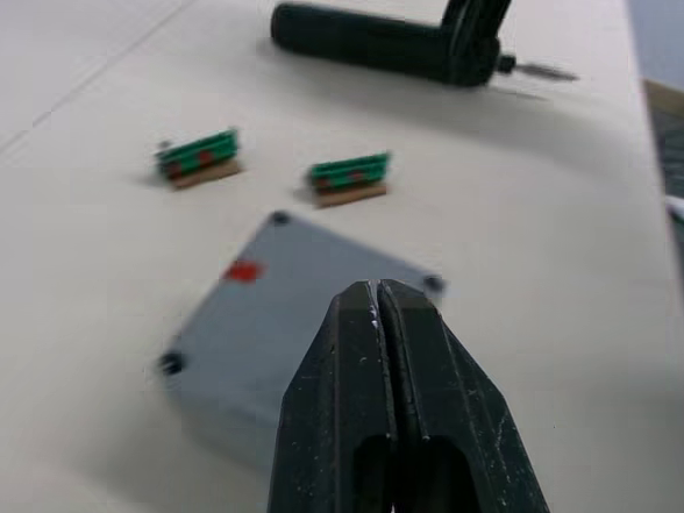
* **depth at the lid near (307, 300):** 14.4cm
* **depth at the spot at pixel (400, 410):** 6.1cm
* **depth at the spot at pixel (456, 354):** 6.8cm
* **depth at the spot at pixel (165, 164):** 23.2cm
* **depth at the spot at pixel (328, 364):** 6.5cm
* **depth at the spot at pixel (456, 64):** 30.8cm
